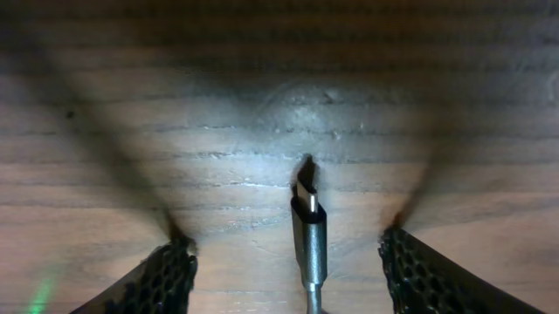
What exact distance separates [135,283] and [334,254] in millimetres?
67

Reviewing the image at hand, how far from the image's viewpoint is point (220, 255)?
102 mm

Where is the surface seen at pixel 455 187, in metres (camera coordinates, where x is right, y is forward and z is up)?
(0.049, 0.077, -0.009)

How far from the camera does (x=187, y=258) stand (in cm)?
9.4

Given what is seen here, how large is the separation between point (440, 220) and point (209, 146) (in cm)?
7.6

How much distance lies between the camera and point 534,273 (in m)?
0.128

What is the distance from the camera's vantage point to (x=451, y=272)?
65mm

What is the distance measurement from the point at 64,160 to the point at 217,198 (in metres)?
0.037

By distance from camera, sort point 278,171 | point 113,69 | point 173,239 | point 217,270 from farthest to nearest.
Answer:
point 217,270 → point 173,239 → point 278,171 → point 113,69

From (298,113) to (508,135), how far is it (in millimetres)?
48

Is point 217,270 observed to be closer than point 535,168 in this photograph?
No

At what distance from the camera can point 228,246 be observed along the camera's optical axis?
9.7 centimetres

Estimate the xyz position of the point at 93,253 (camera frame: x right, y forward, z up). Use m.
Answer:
(-0.064, 0.098, -0.034)

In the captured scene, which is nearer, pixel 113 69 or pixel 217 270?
pixel 113 69

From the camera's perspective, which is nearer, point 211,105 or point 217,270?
point 211,105

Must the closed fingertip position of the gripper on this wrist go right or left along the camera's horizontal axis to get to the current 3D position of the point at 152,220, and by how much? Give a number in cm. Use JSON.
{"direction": "left", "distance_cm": 3.7}

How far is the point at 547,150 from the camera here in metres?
0.067

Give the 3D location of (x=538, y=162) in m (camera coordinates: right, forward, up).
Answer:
(0.066, 0.070, -0.002)

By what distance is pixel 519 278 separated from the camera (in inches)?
5.21

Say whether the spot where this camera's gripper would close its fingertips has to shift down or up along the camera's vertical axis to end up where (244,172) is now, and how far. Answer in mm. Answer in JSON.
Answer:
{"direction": "up", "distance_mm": 31}

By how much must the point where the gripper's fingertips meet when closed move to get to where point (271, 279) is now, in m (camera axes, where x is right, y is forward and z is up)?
(-0.002, 0.026, -0.018)

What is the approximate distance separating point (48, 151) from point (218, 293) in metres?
0.099

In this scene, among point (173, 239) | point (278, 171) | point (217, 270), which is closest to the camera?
point (278, 171)

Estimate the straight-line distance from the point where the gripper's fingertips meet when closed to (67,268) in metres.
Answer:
0.080

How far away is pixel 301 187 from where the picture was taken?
6.9 centimetres

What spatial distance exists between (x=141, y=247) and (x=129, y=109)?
0.199 ft

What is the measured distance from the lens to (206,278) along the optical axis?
119 mm
